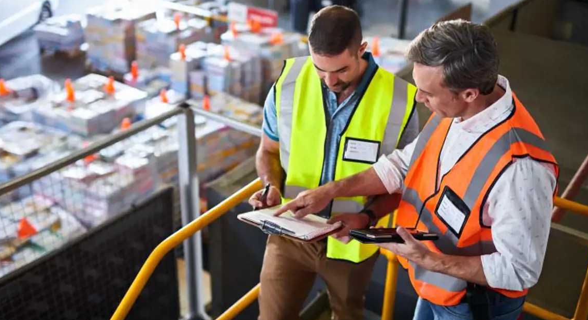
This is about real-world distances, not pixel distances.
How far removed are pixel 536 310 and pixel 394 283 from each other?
24.3 inches

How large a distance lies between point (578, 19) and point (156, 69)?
5.88 metres

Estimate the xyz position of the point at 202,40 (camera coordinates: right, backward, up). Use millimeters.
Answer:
(-1170, -8090, 1538)

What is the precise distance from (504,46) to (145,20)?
439 cm

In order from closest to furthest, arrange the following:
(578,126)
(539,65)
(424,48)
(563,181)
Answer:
(424,48) < (563,181) < (578,126) < (539,65)

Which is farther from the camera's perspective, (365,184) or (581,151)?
(581,151)

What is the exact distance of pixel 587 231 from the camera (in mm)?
3982

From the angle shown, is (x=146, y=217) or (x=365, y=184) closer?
(x=365, y=184)

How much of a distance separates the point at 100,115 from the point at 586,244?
4.47m

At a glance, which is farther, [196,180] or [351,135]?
[196,180]

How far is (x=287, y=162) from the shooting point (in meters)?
2.66

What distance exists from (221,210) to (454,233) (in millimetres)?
1046

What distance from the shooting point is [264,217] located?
2.35 meters

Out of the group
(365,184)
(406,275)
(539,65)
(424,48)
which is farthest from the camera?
(539,65)

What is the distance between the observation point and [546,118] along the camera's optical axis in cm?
551

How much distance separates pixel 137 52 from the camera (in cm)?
802

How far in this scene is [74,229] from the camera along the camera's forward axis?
469cm

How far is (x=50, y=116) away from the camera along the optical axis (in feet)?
19.4

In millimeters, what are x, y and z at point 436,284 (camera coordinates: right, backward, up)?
(481, -2135, -421)

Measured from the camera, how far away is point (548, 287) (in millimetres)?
3488

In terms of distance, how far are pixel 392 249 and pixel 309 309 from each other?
5.26ft

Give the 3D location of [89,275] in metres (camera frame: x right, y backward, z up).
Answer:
(-1.20, -3.69, -0.68)

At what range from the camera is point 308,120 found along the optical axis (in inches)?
98.5
